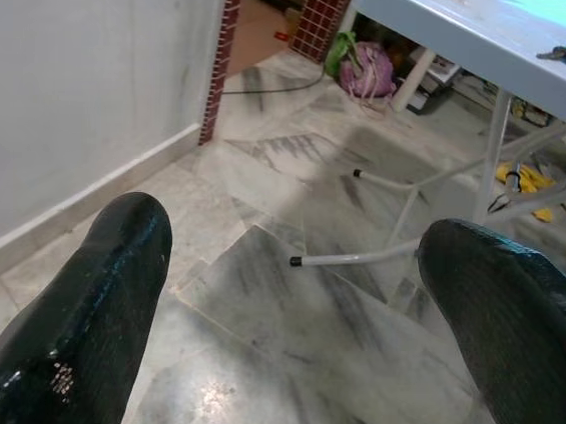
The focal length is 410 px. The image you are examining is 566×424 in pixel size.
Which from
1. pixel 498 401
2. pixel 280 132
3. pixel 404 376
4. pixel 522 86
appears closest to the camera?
pixel 498 401

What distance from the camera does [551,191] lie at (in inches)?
31.50

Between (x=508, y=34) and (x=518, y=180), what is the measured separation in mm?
523

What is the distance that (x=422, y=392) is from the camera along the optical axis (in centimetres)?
95.2

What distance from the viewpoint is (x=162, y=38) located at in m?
0.88

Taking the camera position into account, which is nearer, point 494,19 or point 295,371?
point 494,19

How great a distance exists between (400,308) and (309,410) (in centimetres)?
38.1

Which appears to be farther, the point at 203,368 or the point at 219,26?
the point at 219,26

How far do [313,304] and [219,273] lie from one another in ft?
0.79

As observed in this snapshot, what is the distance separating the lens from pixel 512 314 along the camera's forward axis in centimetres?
7.2

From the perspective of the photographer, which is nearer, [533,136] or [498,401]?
[498,401]

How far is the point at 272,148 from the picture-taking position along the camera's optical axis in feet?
4.48

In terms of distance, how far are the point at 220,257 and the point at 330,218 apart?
376mm

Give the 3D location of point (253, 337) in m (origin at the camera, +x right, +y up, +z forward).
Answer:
(-0.066, -0.281, 0.915)

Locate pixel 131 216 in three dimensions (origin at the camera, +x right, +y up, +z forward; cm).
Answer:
(-3.2, -0.1, 8.7)

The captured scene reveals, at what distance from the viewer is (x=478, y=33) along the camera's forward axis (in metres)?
0.48

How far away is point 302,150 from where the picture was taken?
140.5 centimetres

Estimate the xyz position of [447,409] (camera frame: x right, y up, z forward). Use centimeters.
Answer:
(37.5, -45.2, 94.4)

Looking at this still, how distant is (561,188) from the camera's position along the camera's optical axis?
2.585ft

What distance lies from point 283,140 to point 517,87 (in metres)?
0.97

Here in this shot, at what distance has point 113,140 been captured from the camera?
928mm

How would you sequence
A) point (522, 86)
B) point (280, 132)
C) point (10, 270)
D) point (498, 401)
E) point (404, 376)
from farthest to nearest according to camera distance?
point (280, 132), point (404, 376), point (10, 270), point (522, 86), point (498, 401)

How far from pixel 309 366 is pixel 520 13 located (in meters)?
0.76
